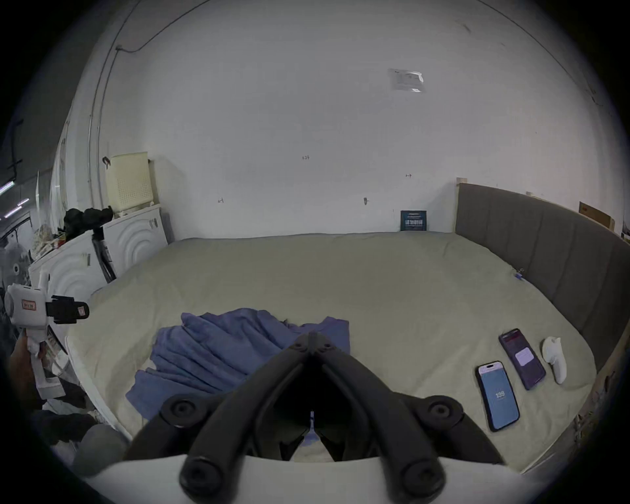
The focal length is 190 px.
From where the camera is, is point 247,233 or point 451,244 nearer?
point 451,244

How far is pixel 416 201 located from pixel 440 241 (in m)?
0.326

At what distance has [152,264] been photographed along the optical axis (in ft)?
2.669

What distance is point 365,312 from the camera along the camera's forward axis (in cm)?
44.2

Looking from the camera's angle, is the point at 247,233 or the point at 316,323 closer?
the point at 316,323

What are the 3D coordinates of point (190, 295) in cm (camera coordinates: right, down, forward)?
(-43.1, 14.9, 54.2)

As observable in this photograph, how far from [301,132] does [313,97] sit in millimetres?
238

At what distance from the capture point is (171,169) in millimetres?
1122

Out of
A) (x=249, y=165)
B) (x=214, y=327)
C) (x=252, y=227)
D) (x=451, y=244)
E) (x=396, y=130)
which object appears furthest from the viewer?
(x=252, y=227)

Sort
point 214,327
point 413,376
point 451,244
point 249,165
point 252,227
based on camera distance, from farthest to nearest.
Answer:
1. point 252,227
2. point 249,165
3. point 451,244
4. point 214,327
5. point 413,376

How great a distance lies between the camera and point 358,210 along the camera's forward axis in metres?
1.088

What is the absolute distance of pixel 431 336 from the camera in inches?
12.97

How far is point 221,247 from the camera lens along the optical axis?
39.78 inches

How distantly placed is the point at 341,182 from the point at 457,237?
2.384ft

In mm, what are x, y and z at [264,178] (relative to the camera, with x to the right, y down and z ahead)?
(-318, -465, 1081)

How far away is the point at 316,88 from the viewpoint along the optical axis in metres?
0.824

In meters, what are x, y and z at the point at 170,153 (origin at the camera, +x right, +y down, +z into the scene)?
(-1.174, -0.804, 1.066)

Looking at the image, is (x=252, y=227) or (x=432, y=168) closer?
(x=432, y=168)

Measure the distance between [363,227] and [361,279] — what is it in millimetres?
608

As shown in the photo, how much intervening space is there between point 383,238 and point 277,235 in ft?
2.186

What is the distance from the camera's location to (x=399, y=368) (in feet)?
0.921

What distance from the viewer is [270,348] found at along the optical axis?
321 mm

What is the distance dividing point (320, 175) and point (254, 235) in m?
0.591
